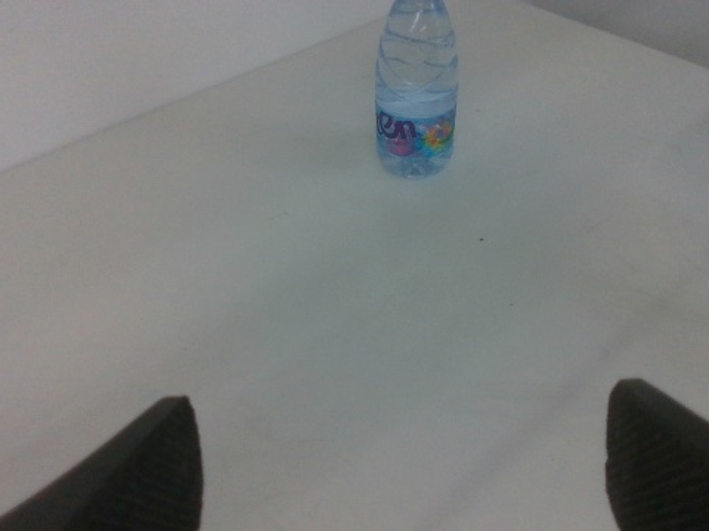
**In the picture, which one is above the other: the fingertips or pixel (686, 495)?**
The fingertips appear above pixel (686, 495) in the picture.

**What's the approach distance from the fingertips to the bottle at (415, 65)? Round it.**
Around 42 cm forward.

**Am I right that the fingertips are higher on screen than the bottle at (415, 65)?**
No.

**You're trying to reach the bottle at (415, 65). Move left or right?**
Right for the bottle at (415, 65).

